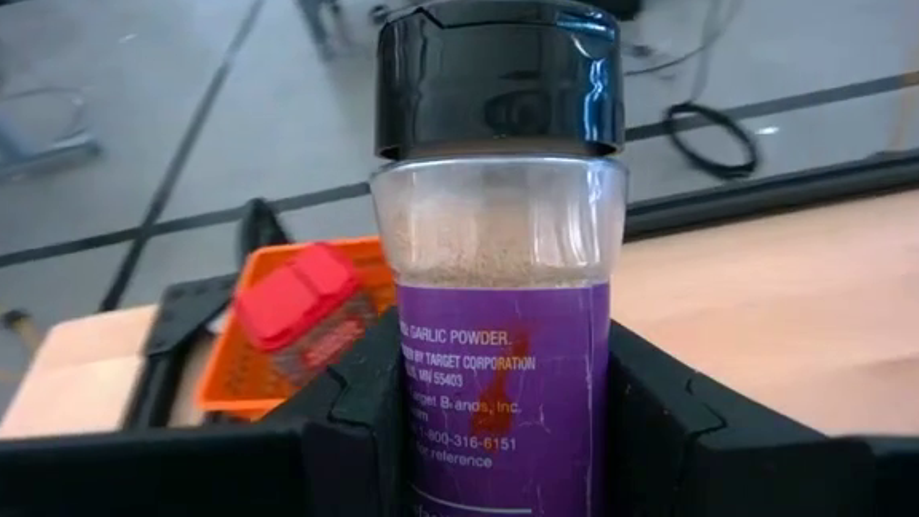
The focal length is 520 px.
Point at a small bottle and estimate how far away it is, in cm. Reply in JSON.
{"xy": [500, 190], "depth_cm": 7.2}
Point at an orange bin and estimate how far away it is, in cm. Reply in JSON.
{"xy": [244, 390], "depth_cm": 28.1}
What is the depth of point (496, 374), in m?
0.072
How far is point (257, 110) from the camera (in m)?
2.296
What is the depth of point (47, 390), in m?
0.363
